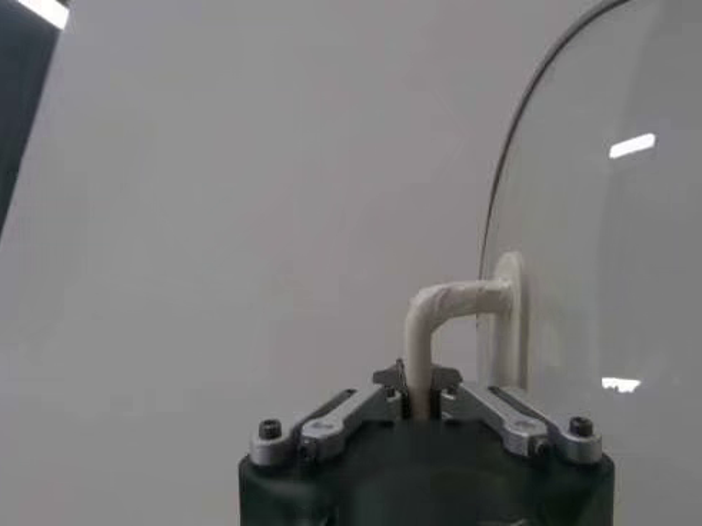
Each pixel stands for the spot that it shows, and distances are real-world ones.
From point <316, 175> to point <362, 259> it is 5 inches.
Between point <53, 283> and point <230, 420>, the one closer to the camera is point <230, 420>.
The camera's distance to point <140, 143> is greater than its distance to point <185, 399> by 5 inches.
The distance from point <185, 399> to point <53, 283> is 12 inches.
In camera coordinates, point <206, 83> has a depth of 28 inches.
The camera sees point <316, 175> at a depth of 25 inches.
